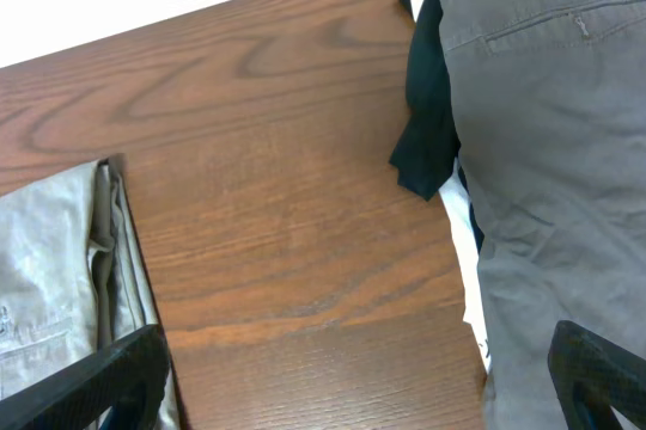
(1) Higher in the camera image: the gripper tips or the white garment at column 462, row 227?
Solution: the white garment at column 462, row 227
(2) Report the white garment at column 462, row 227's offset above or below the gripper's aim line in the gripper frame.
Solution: 6.0 centimetres down
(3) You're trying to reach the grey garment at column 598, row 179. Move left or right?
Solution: right
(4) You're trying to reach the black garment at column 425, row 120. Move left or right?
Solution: right
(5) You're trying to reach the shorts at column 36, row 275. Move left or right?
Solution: left
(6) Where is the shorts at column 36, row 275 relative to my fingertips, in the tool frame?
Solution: 29.7 centimetres left, 12.9 centimetres down, 22.6 centimetres forward
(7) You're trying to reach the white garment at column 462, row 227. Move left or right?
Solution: right
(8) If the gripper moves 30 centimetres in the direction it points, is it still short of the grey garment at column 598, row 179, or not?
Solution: no
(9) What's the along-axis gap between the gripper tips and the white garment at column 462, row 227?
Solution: 19.0 centimetres
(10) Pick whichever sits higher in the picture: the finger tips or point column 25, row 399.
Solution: the finger tips
